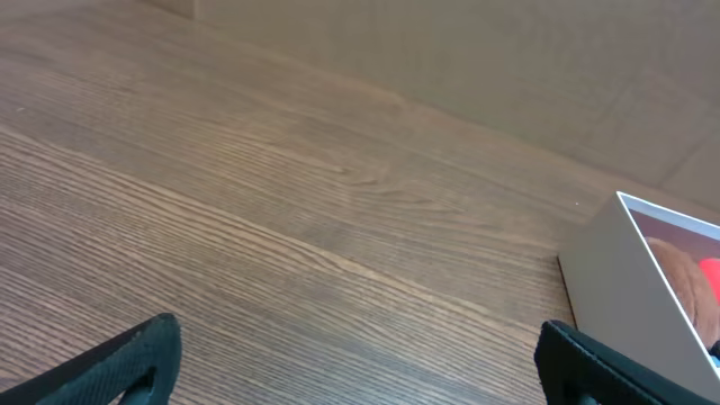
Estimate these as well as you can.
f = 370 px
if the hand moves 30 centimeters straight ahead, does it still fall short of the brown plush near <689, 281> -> no
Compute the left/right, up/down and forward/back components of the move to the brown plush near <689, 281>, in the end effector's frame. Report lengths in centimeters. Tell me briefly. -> You'd move 25.2 centimeters right, 10.4 centimeters down and 15.3 centimeters forward.
